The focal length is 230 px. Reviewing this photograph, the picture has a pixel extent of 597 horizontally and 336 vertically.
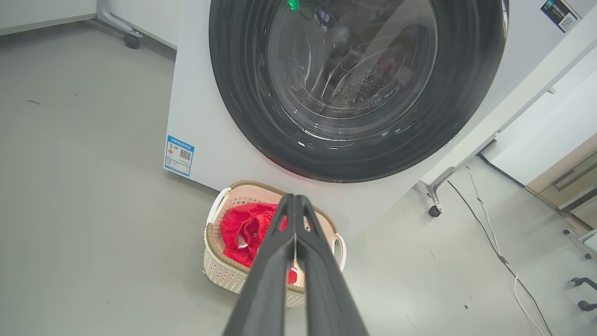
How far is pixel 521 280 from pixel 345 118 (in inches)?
56.20

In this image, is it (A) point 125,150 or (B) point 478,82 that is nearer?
(B) point 478,82

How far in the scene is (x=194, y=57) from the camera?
413 millimetres

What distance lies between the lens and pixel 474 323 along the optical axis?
0.77 meters

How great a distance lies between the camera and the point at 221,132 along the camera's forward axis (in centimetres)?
50.5

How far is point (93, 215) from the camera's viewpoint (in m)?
0.46

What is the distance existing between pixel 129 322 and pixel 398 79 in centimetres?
63.9

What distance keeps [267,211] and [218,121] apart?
0.22m

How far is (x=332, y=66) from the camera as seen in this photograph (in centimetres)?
43.5

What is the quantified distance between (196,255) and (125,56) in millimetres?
930

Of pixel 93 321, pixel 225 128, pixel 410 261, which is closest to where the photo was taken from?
pixel 93 321

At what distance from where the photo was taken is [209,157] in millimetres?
551

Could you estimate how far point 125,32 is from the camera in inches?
38.91

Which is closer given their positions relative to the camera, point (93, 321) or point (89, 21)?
point (93, 321)

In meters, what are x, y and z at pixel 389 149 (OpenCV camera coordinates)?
(0.180, -0.060, 0.451)

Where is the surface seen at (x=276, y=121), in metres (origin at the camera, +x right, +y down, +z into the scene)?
(-0.042, -0.116, 0.447)

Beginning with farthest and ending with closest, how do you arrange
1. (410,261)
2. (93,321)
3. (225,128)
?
(410,261)
(225,128)
(93,321)

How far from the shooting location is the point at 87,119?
60.8cm

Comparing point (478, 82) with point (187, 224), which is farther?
point (187, 224)

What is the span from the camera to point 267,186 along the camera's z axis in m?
0.55

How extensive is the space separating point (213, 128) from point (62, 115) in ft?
1.49

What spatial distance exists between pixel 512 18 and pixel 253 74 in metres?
0.42

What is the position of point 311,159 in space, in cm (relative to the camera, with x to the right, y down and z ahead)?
(2.8, -4.2, 47.9)
